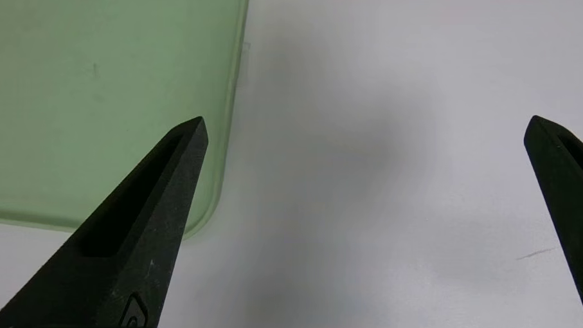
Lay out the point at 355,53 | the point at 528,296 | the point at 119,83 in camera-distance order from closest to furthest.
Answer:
1. the point at 528,296
2. the point at 355,53
3. the point at 119,83

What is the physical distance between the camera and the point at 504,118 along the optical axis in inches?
9.95

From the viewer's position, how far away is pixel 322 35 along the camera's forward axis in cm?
28.2

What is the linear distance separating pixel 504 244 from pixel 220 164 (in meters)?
0.186

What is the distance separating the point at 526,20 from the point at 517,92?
50mm

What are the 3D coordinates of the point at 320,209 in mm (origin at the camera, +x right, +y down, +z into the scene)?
(19, 29, 268)

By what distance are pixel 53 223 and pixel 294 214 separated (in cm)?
16.7

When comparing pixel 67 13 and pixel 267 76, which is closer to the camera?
pixel 267 76

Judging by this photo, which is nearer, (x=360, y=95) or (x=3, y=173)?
(x=360, y=95)

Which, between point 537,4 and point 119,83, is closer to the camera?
point 537,4

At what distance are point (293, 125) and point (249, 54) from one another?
6.0 cm

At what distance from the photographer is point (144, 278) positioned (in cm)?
8.0

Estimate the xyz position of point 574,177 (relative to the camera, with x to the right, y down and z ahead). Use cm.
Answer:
(6.2, 0.3, 8.6)

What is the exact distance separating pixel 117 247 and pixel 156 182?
1.6cm

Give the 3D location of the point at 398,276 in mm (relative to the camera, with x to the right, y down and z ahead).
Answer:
(66, 69, 254)

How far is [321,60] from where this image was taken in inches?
11.04

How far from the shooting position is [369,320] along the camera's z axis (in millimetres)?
254

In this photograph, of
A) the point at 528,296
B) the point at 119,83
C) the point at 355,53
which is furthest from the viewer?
the point at 119,83

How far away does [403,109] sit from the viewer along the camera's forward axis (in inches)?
10.46

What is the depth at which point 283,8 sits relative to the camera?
29.0 centimetres

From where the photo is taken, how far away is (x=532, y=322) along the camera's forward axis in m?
0.236

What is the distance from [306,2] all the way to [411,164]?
13.3 cm

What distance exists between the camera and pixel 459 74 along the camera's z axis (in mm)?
261
